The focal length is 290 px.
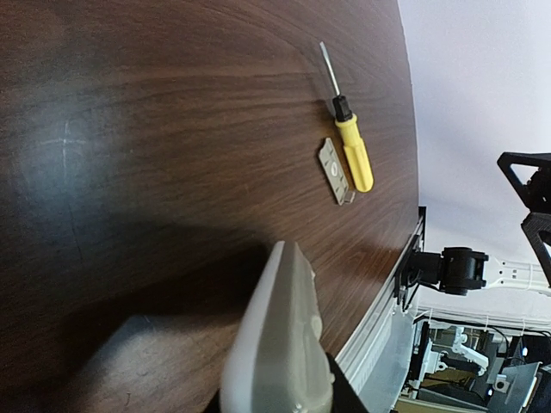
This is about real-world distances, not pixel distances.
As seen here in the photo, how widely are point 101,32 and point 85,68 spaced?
0.053 feet

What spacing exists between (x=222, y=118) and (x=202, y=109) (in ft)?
0.043

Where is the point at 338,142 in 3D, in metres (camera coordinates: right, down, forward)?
(0.048, -0.063, 0.243)

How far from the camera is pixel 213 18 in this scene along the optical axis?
12.1cm

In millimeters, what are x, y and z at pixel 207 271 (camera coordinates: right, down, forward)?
(-36, 26, 132)

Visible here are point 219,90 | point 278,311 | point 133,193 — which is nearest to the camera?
point 278,311

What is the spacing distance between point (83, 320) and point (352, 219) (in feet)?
0.790

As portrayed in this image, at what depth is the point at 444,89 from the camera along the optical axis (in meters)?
0.572

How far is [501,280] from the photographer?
1.347 feet

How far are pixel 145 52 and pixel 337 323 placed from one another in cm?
26.5

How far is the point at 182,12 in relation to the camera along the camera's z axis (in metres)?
0.106

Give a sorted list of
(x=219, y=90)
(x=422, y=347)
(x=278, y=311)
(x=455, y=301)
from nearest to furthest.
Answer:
1. (x=278, y=311)
2. (x=219, y=90)
3. (x=455, y=301)
4. (x=422, y=347)

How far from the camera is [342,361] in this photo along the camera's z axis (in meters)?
0.287

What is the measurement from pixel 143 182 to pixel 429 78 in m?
0.701

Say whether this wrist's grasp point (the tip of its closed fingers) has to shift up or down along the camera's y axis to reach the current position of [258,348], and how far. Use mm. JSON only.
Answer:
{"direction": "up", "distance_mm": 20}

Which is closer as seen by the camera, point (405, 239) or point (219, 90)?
point (219, 90)

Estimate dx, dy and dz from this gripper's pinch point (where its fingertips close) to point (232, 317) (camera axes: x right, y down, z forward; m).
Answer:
(-0.028, 0.001, 0.054)

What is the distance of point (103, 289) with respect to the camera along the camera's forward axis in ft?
0.294

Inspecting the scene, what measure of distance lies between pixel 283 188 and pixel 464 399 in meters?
3.418

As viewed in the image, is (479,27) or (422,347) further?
(422,347)

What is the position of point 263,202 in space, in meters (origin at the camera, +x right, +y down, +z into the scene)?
(-0.011, -0.007, 0.164)

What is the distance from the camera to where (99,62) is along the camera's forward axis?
80 mm

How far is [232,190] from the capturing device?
0.143m

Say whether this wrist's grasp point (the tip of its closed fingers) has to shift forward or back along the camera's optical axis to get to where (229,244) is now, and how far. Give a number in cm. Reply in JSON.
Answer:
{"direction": "forward", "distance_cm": 5.0}

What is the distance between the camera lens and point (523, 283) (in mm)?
391

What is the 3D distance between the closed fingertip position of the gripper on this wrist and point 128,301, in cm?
6.4

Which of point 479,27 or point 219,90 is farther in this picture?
point 479,27
